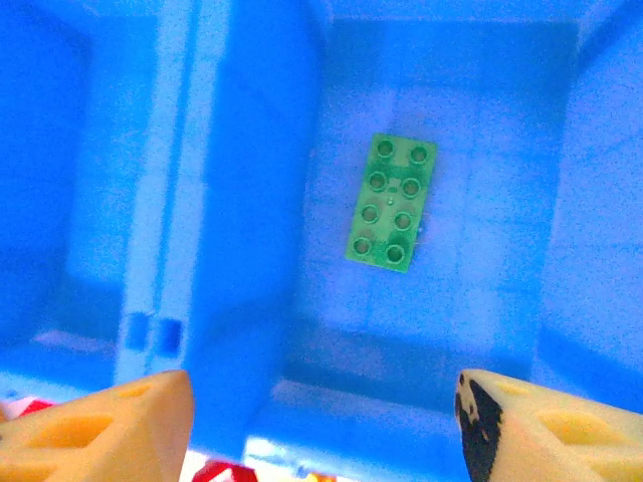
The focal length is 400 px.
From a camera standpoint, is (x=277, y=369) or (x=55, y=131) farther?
(x=55, y=131)

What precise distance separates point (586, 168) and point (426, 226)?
0.242 ft

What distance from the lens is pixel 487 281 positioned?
0.199 m

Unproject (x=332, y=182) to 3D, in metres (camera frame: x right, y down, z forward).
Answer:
(0.008, -0.033, 0.216)

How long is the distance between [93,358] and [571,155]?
0.886 feet

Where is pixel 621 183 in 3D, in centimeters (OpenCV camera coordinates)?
(11.0, -2.1, 14.1)

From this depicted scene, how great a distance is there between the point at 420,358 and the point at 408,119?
0.126 metres

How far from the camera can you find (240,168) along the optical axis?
0.138m

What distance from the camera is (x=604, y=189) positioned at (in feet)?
0.497

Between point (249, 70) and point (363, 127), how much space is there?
0.303 feet

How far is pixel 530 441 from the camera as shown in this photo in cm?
6.2

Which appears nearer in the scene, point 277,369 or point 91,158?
point 277,369

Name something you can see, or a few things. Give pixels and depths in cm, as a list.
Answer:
- flat green lego [392, 202]: 19.2 cm

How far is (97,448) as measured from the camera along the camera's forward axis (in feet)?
0.195

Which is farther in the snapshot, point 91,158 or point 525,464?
point 91,158

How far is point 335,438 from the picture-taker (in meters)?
0.172

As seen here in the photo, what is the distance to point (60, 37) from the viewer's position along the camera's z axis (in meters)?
0.240

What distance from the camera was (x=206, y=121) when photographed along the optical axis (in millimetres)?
115
